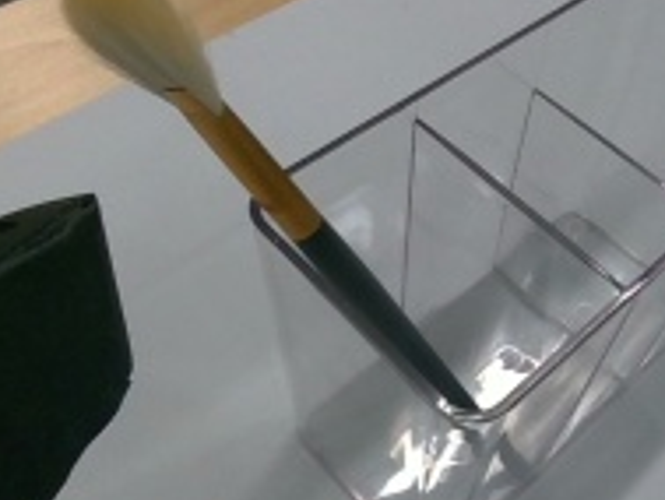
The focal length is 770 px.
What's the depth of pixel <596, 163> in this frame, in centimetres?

About 18 centimetres from the camera.

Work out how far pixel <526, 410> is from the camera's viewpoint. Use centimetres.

Approximately 13 centimetres.

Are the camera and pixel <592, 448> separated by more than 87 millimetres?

Yes.

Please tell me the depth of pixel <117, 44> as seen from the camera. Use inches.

I'd say 4 inches.

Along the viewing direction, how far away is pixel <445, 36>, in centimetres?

Roughly 33 centimetres from the viewpoint.

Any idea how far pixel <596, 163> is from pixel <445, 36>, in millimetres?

About 161 millimetres, straight-line.

